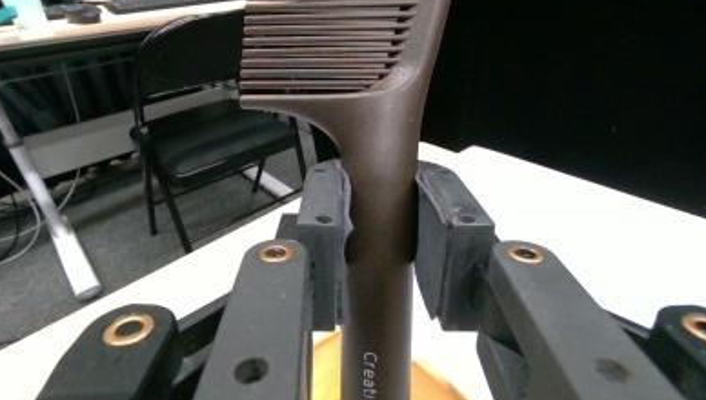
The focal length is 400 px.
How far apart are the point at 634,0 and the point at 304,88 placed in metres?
0.98

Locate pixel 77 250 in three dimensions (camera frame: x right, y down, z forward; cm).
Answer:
(-93.1, 16.9, 132.3)

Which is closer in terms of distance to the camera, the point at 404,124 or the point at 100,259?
the point at 404,124

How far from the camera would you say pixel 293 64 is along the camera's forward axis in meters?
0.10

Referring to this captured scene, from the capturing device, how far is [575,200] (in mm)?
436

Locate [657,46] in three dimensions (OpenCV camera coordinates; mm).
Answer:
(619, -312, 794)

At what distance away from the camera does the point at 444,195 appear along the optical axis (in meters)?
0.09

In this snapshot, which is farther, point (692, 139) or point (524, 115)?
point (524, 115)

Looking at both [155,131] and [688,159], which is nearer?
[688,159]

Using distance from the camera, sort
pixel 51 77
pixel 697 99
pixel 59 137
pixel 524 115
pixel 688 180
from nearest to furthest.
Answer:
pixel 697 99 → pixel 688 180 → pixel 524 115 → pixel 59 137 → pixel 51 77

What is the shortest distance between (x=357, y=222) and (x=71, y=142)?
1550 mm

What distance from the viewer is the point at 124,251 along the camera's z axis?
1358 millimetres

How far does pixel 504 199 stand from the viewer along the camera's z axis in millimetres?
439

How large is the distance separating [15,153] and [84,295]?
19.12 inches

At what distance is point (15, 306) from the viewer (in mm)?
1168

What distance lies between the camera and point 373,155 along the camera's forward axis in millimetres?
96

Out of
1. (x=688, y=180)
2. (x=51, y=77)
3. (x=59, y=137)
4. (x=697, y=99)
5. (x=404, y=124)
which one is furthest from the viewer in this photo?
(x=51, y=77)

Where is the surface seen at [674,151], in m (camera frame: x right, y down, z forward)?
(0.685, -0.103, 0.837)

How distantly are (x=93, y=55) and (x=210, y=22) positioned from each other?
0.809 feet

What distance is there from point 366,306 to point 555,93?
1.07 metres

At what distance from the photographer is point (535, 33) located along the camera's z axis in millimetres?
978

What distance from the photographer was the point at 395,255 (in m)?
0.10

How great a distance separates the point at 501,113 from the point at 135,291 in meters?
1.05
